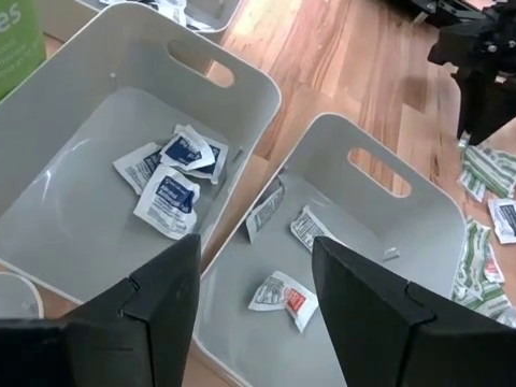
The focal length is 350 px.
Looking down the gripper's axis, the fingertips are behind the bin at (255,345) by 10.1 centimeters.
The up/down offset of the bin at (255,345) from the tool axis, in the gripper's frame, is 13.0 centimeters down.
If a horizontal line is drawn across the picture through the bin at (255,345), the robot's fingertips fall above it.
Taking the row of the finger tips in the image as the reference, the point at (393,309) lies below it.
